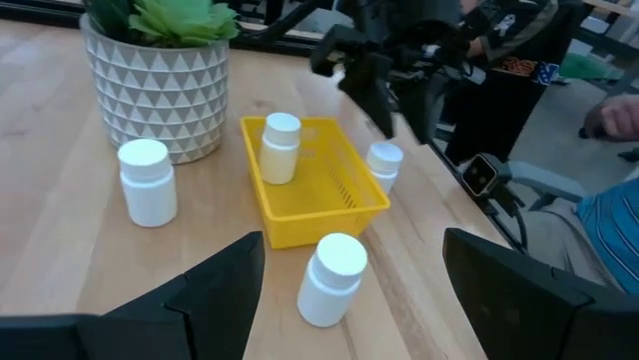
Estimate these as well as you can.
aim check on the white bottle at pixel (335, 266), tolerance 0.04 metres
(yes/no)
No.

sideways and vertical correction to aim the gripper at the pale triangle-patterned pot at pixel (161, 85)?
0.158 metres to the left / 0.039 metres up.

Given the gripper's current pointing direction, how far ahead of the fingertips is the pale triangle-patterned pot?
Roughly 0.209 metres.

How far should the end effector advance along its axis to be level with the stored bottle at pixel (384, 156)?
Roughly 0.222 metres.

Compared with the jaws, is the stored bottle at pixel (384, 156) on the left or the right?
Right.

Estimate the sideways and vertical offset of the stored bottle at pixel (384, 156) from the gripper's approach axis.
0.053 metres to the right / 0.031 metres down.

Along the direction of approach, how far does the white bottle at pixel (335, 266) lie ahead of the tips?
Roughly 0.087 metres.

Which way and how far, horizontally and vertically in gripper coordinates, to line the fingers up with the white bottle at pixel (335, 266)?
0.001 metres to the left / 0.070 metres down.

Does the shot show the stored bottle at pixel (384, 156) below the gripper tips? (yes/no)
No.

